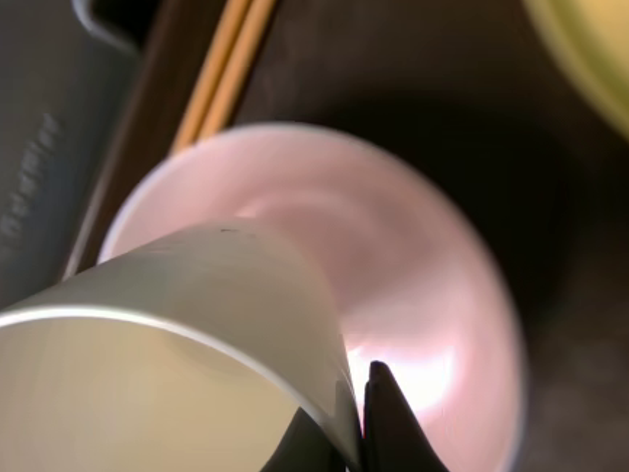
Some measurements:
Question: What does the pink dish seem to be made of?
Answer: It seems to be made of smooth, shiny plastic or ceramic.

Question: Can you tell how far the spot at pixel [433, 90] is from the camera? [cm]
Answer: 14.3 cm

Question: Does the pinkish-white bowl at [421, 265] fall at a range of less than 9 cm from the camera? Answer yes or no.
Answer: no

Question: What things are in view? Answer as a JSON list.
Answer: ["whitish cup", "pink bowl", "orange-brown sticks", "yellow rounded dish", "dark gripper tips", "dark tabletop", "grey object with lettering"]

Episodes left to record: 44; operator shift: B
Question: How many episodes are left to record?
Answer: 44 episodes

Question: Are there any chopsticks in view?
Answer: Yes, what looks like a pair of chopsticks is near the top.

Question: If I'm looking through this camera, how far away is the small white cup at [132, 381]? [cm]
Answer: 11.9 cm

